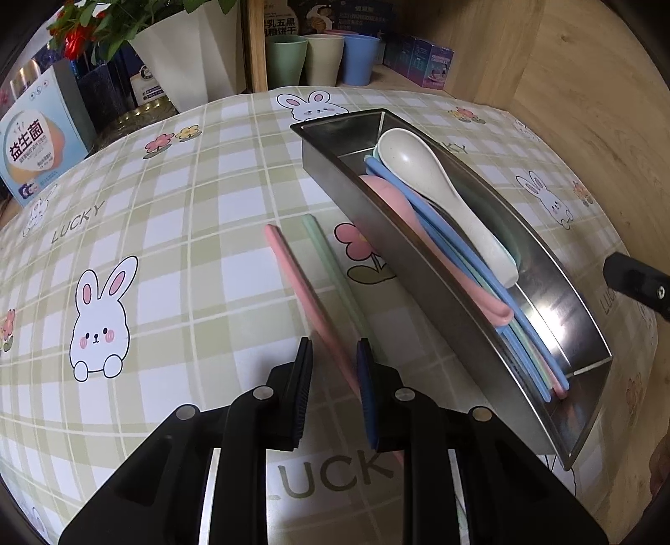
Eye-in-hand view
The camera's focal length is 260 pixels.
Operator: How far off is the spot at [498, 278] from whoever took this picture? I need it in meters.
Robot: 0.146 meters
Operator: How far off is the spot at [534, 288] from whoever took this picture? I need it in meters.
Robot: 0.144 meters
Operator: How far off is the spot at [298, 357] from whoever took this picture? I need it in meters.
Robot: 0.103 meters
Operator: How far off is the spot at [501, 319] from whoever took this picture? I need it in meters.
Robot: 0.119 meters
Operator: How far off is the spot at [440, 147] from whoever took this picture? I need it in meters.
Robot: 0.169 meters
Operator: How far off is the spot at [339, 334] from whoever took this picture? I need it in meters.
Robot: 0.137 meters
